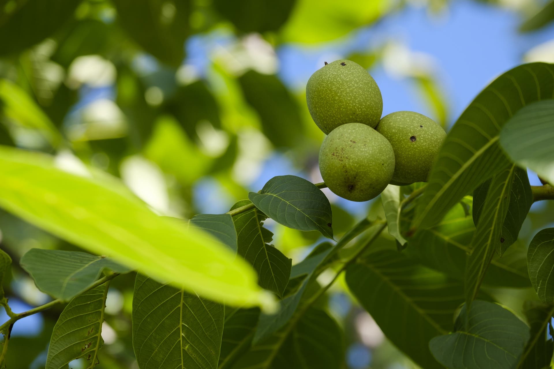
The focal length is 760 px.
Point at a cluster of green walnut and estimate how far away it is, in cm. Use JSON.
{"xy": [367, 134], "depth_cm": 44.9}
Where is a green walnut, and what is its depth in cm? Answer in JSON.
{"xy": [356, 162], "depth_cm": 43.6}
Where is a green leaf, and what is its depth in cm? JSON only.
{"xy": [487, 232], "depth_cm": 44.3}
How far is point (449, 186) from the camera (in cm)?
38.6
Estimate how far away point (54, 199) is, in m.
0.297
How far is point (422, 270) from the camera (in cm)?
59.6
